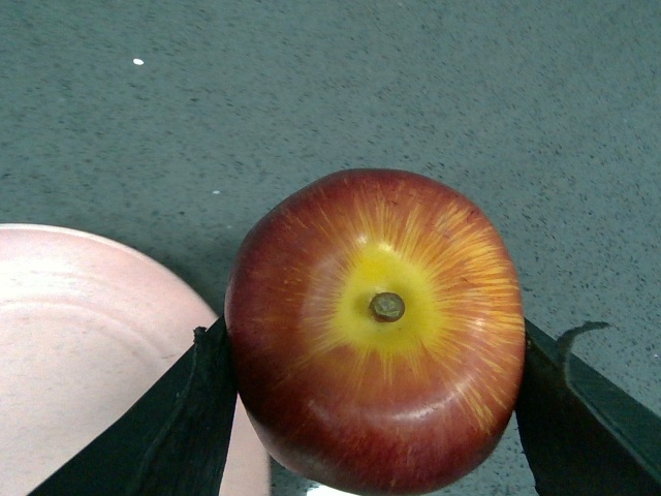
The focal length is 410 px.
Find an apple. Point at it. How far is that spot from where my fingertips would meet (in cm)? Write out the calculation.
Where the fingertips would meet: pixel (371, 328), depth ~ 10.2 cm
Apple: pixel (375, 314), depth ~ 8.0 cm
Ahead = object depth - fingertip depth = 8.0 - 10.2 = -2.2 cm
Right of the fingertips ~ -0.2 cm
Down from the fingertips ~ -0.7 cm
Straight-line distance = sqrt(ahead**2 + right**2 + down**2) = sqrt((-2.2)**2 + (-0.2)**2 + (-0.7)**2) = 2.3 cm
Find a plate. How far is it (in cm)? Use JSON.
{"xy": [97, 319], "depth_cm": 19.3}
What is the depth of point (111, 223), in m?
0.218
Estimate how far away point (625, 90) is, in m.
0.319
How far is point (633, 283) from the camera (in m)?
0.256
